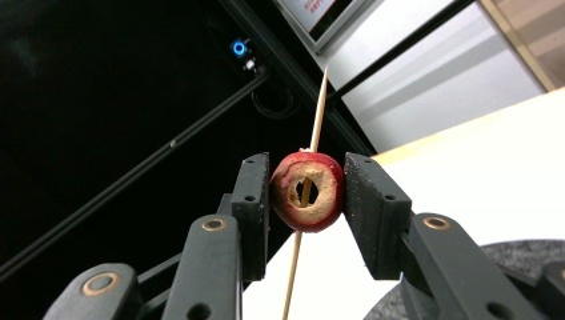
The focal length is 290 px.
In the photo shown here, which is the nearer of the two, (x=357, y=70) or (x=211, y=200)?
(x=211, y=200)

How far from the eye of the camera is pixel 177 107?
136.9cm

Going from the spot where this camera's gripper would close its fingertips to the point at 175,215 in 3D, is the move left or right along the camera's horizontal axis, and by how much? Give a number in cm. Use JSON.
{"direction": "left", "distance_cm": 46.9}

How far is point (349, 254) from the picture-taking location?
356mm

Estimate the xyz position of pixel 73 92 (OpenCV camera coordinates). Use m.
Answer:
(-0.867, -0.280, 1.199)

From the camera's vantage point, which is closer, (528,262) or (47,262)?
(528,262)

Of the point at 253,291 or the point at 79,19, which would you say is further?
the point at 79,19

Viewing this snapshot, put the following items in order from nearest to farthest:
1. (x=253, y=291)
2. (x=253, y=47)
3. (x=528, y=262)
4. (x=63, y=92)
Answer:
(x=528, y=262) → (x=253, y=291) → (x=63, y=92) → (x=253, y=47)

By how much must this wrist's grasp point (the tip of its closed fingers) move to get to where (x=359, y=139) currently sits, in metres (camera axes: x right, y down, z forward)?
(0.411, -0.118, 1.466)

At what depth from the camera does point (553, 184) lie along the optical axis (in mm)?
227

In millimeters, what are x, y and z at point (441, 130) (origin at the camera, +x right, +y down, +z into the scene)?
(836, -156, 1509)

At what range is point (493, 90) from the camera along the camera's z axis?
1.28 meters

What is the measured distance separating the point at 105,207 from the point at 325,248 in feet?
3.43

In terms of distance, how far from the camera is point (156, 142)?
129.7cm

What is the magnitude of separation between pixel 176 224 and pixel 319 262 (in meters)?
0.99

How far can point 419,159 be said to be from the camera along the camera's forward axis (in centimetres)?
43.1

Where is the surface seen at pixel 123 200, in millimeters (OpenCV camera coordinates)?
(-643, 166, 1169)

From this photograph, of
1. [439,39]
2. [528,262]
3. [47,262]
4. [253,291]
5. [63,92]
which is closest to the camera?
[528,262]

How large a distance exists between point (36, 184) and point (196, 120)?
0.67 meters

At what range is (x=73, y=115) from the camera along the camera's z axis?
1.19 meters

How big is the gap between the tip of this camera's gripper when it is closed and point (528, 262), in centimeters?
16.0

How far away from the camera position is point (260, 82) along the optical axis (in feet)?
5.06

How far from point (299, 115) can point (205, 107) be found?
517 millimetres

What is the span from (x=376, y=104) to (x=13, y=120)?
168.5 cm

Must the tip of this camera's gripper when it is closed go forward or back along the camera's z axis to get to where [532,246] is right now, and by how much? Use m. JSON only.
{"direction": "forward", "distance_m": 0.063}

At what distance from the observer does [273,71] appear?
1558 millimetres

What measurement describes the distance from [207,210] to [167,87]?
60.8cm
